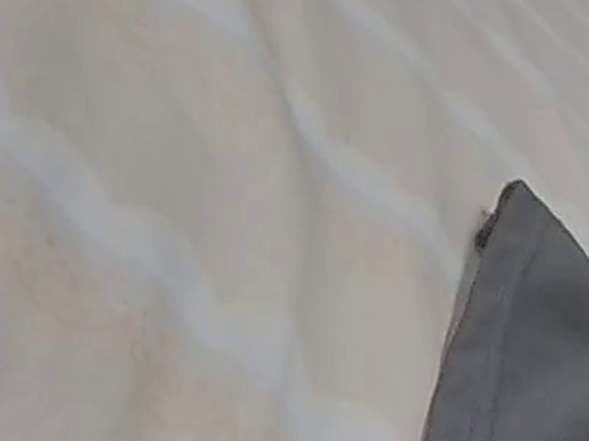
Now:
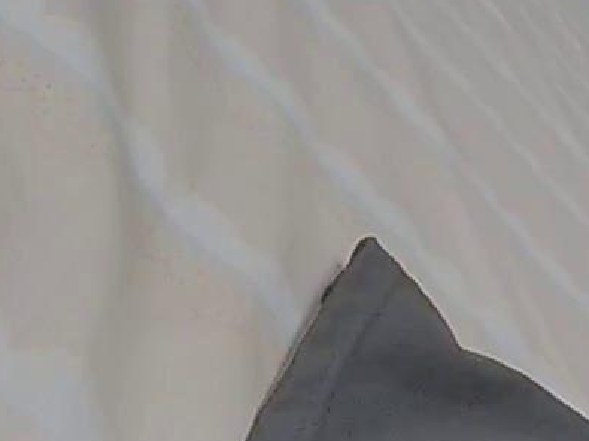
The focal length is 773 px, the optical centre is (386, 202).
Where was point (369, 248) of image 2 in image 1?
[517, 190]
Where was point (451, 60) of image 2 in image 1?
[538, 10]
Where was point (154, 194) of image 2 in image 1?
[317, 147]
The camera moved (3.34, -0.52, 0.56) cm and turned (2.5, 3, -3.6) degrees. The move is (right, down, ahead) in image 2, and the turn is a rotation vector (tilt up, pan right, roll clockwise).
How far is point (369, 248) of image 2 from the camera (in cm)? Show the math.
Match in image 1: (517, 190)
Lens distortion: small
Without the rotation = (517, 190) rotated by (-2.5, -3, 3.6) degrees = (475, 231)
Disparity in x = 475 - 369 = 106 px
Pixels from centre = 475 - 386 = 89 px
Depth = (focal length * move right - pixels from centre * move ahead) / disparity = (773 * 3.34 - 89 * 0.56) / 106 = (2581.82 - 49.84) / 106 = 2531.98 / 106 = 23.9 cm
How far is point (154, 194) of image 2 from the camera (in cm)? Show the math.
Match in image 1: (317, 147)
Lens distortion: small
Without the rotation = (317, 147) rotated by (-2.5, -3, 3.6) degrees = (279, 175)
Disparity in x = 279 - 154 = 125 px
Pixels from centre = 279 - 386 = -107 px
Depth = (focal length * move right - pixels from centre * move ahead) / disparity = (773 * 3.34 - (-107) * 0.56) / 125 = (2581.82 - (-59.92)) / 125 = 2641.74 / 125 = 21.1 cm
